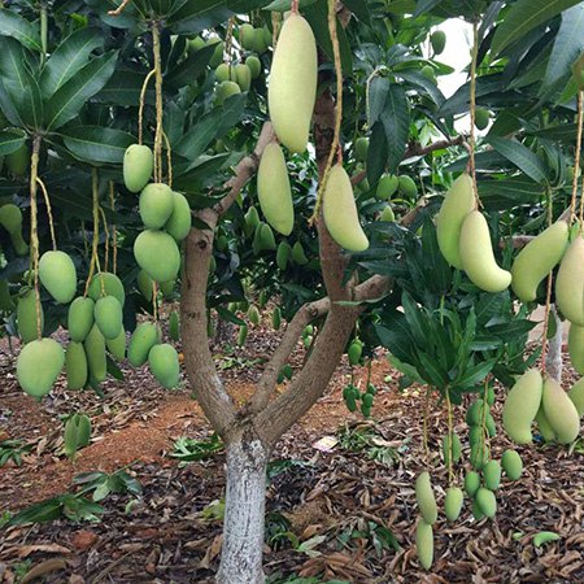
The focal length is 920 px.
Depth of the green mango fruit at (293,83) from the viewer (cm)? 129.6 cm
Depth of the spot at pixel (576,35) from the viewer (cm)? 143.1 cm
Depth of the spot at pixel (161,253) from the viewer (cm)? 176.9 cm
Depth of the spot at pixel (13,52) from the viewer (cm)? 175.7 cm
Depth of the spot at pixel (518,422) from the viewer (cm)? 150.8 cm
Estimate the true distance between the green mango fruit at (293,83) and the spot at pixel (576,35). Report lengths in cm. 45.8 cm
